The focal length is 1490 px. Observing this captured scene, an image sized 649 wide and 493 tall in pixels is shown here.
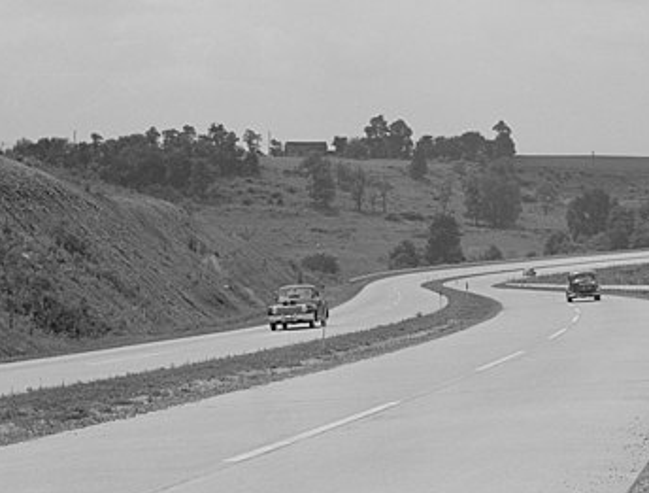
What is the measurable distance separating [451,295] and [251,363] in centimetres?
4822

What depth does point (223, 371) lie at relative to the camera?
96.0 feet

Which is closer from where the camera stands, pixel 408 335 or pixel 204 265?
pixel 408 335

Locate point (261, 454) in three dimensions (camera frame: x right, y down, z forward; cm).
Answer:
(-65, 219, 1619)

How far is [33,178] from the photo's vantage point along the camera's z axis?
54.8m

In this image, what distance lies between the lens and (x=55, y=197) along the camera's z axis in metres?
55.2

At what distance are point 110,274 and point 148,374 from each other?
26884 mm

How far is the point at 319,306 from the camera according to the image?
53110 mm

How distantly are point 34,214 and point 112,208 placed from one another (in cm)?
1007

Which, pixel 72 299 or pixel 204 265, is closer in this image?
pixel 72 299

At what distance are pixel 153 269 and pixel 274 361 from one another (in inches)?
1146

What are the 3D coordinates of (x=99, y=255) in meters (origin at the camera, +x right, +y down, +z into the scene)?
(-8.00, 0.29, 54.62)

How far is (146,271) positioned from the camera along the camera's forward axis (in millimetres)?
58958

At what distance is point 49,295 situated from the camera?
151ft

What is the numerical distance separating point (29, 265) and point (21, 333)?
5.48m

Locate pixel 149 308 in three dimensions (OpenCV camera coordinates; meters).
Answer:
(-6.30, 2.22, 55.60)

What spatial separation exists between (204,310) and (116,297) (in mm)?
10884

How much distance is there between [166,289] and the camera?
59.8m

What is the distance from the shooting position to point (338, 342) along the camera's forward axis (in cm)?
3915

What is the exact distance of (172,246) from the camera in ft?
224
